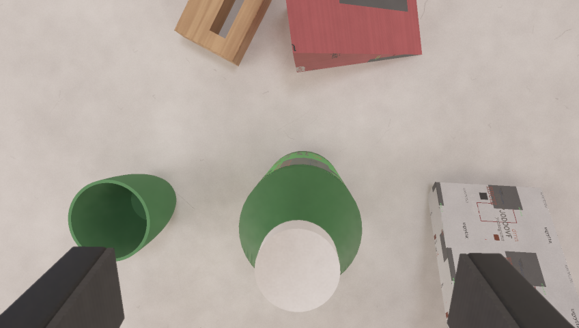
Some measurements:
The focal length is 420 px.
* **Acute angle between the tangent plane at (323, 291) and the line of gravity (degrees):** 90
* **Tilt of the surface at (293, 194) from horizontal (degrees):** 66
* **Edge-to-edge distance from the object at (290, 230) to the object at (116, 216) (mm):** 66
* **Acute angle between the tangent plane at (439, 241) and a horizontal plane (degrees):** 90
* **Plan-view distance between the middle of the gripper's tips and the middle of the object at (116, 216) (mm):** 122
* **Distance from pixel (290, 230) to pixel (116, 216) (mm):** 219
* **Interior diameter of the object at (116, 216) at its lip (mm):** 49
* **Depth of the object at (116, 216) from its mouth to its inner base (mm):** 75
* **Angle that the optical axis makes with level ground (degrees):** 84
